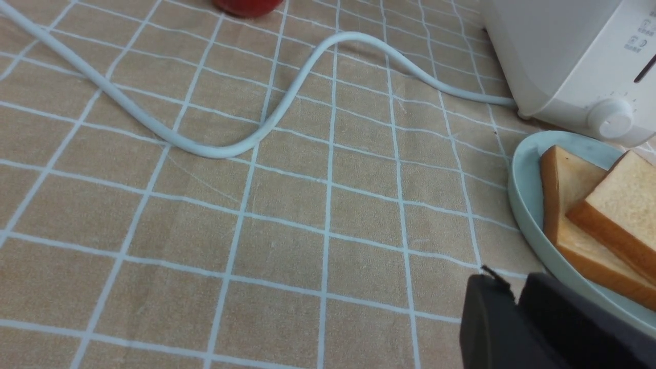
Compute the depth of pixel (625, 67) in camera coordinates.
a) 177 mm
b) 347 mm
b
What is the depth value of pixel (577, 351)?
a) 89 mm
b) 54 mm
a
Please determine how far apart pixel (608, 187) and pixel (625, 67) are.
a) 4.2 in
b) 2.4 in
a
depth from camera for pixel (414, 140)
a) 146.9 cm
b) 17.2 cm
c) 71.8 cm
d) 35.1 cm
d
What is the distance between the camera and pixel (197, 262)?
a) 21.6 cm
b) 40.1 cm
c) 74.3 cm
a
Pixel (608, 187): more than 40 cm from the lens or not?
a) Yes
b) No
b
